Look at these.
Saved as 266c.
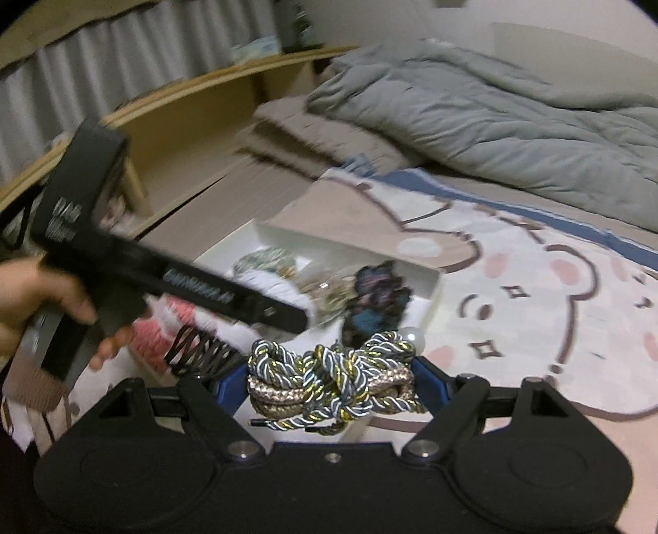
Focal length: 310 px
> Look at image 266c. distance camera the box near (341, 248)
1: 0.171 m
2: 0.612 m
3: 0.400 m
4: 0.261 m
3
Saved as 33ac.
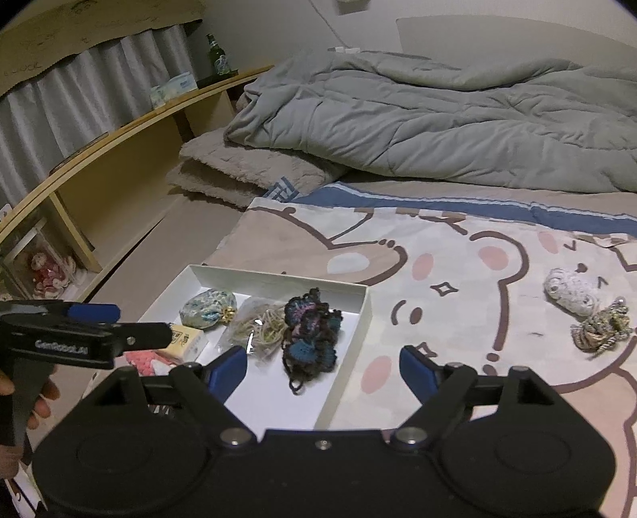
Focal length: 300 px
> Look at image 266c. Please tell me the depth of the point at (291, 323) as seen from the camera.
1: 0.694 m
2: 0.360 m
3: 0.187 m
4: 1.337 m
3
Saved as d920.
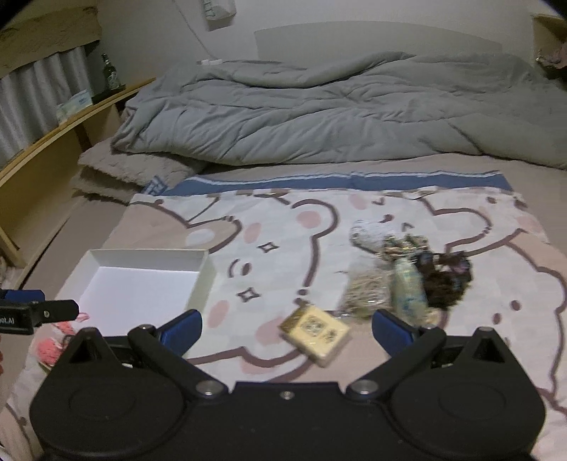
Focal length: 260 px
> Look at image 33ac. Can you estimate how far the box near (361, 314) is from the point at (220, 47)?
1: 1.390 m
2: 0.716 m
1
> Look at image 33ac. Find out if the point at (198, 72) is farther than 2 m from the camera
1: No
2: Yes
1
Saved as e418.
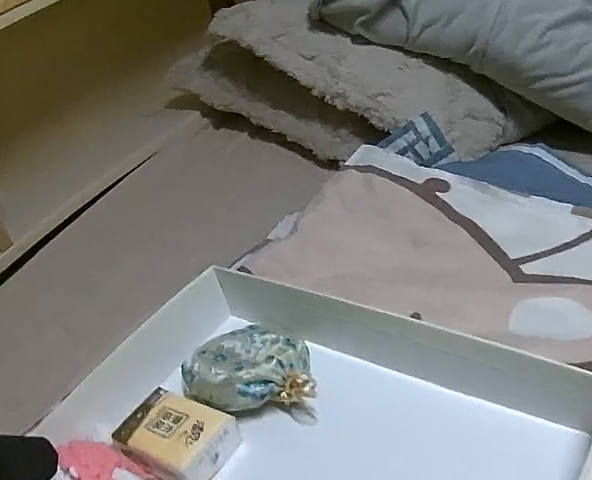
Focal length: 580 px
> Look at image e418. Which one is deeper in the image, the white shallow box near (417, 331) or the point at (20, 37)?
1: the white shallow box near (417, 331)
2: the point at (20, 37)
2
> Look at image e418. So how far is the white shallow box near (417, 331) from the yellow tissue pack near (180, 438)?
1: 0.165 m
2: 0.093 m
1
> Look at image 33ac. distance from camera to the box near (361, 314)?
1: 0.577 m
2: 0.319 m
2
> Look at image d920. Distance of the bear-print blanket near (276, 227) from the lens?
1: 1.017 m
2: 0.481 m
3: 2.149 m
2
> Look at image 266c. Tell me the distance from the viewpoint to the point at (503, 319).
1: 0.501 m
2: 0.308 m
2
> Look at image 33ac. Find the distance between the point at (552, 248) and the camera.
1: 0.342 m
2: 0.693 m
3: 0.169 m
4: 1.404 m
1
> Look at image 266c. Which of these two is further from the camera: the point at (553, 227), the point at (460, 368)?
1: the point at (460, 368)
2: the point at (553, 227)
2
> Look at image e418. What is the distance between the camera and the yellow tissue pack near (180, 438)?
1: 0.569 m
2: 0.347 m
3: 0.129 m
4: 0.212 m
2
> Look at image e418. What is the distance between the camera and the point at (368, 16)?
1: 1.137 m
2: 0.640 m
2
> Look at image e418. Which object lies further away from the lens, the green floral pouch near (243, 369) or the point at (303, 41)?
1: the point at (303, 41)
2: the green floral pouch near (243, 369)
1
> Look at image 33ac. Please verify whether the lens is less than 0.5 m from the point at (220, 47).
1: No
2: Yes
1
